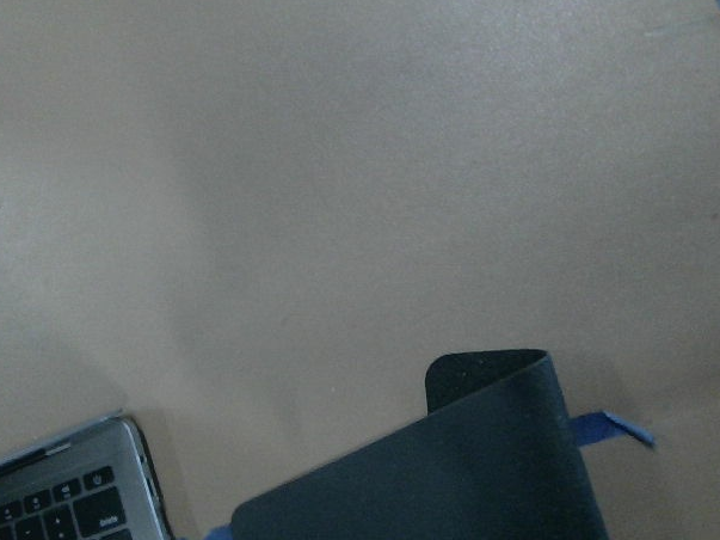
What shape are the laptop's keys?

Rectangular with rounded corners

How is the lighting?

The lighting is rather dim, and the picture looks a bit grainy.

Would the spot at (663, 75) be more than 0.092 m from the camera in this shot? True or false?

true

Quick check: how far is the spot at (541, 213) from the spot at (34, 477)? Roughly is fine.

~0.25 m

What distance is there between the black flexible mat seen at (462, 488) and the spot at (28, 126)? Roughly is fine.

~0.27 m

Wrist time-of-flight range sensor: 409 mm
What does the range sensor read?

The wrist time-of-flight range sensor reads 409 mm.

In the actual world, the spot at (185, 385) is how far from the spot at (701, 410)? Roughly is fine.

~0.20 m

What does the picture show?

A folded dark, flat item with blue strips poking out lies on a plain tan surface, next to the corner of a laptop with black keys.

